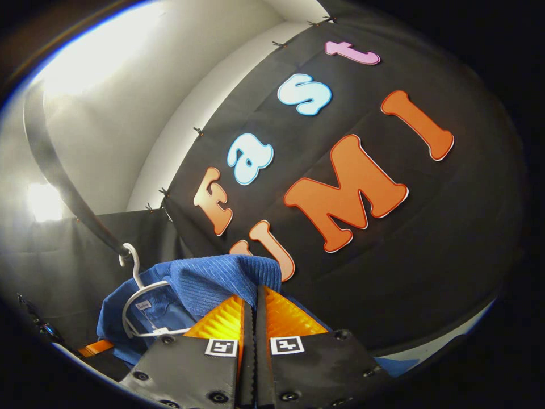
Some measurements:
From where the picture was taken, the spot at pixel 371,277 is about 574 millimeters away.
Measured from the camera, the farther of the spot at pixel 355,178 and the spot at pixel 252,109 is the spot at pixel 252,109.
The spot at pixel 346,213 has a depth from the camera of 603 millimeters.
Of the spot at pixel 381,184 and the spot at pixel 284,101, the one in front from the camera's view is the spot at pixel 381,184.
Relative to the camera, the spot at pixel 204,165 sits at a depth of 962 millimeters.
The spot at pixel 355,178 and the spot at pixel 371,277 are 426 millimeters apart.
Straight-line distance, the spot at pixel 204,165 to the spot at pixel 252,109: 443 millimeters.
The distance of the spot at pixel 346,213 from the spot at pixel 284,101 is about 588 millimeters.
